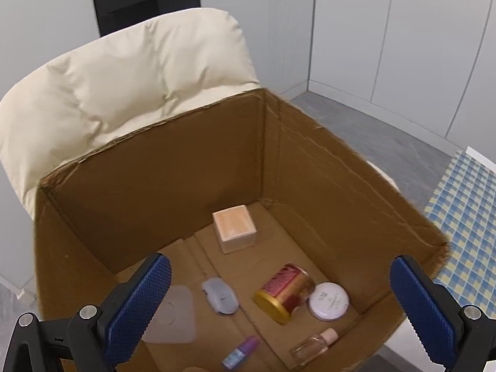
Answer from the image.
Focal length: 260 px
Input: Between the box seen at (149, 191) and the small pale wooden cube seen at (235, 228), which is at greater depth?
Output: the small pale wooden cube
